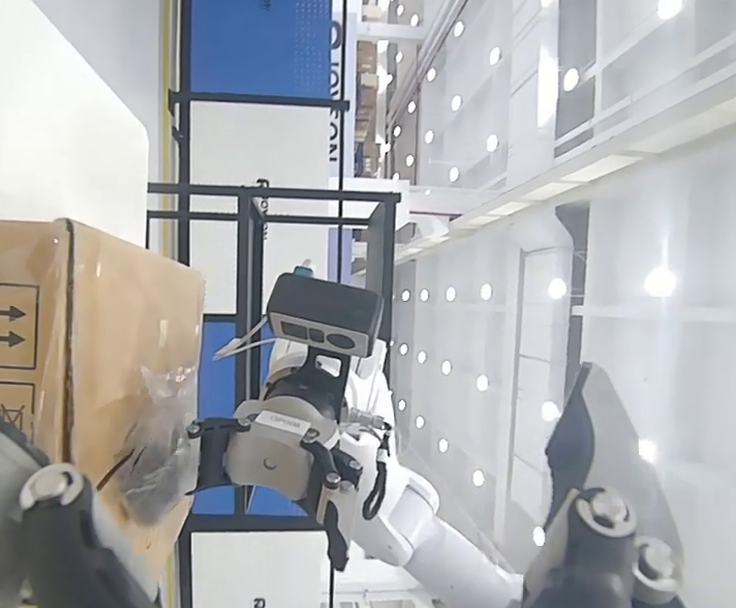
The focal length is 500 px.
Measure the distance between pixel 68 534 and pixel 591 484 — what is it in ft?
0.28

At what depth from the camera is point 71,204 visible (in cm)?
54.2

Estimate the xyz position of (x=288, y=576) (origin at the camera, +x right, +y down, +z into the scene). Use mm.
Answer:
(-533, 1852, 3181)

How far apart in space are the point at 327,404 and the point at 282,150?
124.11 inches

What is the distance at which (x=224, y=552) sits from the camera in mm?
3113

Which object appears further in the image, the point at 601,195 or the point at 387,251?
the point at 601,195

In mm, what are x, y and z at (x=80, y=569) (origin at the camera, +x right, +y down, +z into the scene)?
(-40, 36, 62)

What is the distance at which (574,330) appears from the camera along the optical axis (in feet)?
18.69

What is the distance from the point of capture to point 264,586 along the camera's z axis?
3.14 meters

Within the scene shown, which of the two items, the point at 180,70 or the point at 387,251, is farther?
the point at 180,70

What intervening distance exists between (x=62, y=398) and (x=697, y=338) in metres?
5.66

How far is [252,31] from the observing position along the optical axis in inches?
125.10

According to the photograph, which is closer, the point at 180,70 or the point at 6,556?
the point at 6,556

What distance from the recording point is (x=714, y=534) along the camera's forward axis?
4.45 metres

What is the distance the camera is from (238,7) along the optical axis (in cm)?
315.3

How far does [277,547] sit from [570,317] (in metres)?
4.14

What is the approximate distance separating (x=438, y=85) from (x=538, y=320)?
335.1cm

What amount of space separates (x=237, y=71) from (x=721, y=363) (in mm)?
4788

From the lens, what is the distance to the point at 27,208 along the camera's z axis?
44.6cm

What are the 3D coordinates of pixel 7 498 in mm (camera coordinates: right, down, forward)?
(-57, 31, 71)

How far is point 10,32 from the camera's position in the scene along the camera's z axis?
1.333ft

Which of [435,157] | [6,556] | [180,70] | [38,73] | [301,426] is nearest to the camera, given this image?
[6,556]

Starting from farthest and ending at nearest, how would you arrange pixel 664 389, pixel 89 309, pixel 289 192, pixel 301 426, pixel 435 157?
pixel 435 157, pixel 664 389, pixel 289 192, pixel 301 426, pixel 89 309
